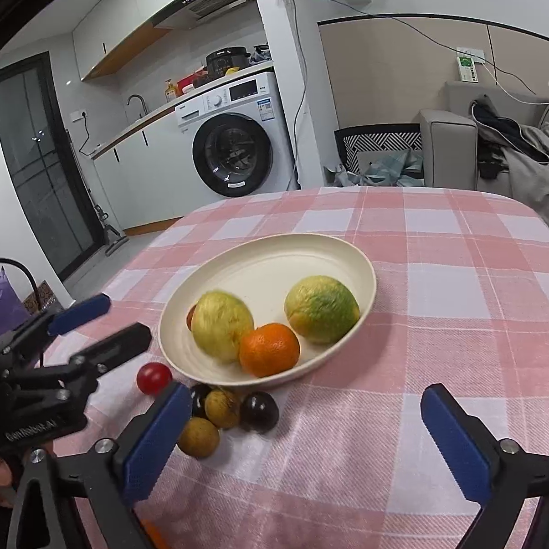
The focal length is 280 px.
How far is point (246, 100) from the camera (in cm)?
103.2
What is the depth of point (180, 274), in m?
0.35
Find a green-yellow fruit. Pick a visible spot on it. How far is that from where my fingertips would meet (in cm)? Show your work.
Where the fingertips would meet: pixel (309, 387), depth ≈ 12.9 cm
Green-yellow fruit: pixel (322, 310), depth ≈ 18.3 cm
Forward = object depth − fingertip depth = 18.3 − 12.9 = 5.4 cm
Right of the fingertips ≈ 0.9 cm
Down from the fingertips ≈ -3.7 cm
Straight-line distance = √(forward² + right² + down²) = √(5.4² + 0.9² + (-3.7)²) = 6.6 cm
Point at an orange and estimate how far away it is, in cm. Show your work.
Location: (269, 349)
Edges: (239, 360), (297, 340)
Size in the image = √((297 − 239)² + (360 − 340)²) = 61 px
Physical size ≈ 4.0 cm
Distance from the camera = focal length × physical size ÷ size in the image = 280 × 4.0 ÷ 61 = 18.4 cm
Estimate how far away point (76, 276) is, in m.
1.72
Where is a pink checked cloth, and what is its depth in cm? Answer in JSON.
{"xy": [347, 495], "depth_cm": 12.7}
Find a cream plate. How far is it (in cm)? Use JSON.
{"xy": [259, 271], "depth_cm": 30.1}
